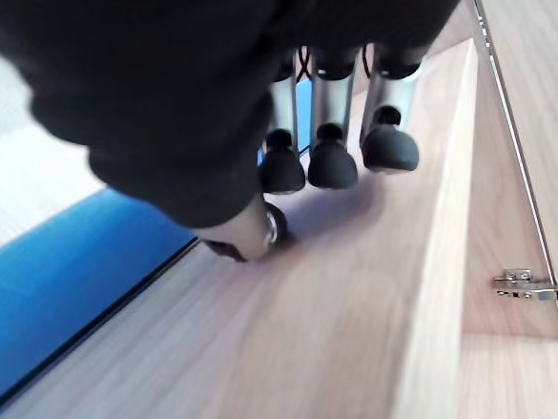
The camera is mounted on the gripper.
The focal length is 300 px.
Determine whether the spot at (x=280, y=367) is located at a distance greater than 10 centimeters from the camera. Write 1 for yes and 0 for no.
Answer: 0
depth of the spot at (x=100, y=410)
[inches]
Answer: around 3.2 inches
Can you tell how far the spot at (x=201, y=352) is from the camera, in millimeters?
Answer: around 83 millimeters
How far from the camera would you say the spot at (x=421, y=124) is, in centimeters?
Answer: around 16.1 centimeters
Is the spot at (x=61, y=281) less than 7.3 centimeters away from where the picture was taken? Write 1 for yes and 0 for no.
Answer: 0
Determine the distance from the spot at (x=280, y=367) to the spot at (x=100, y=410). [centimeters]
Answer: around 5.6 centimeters
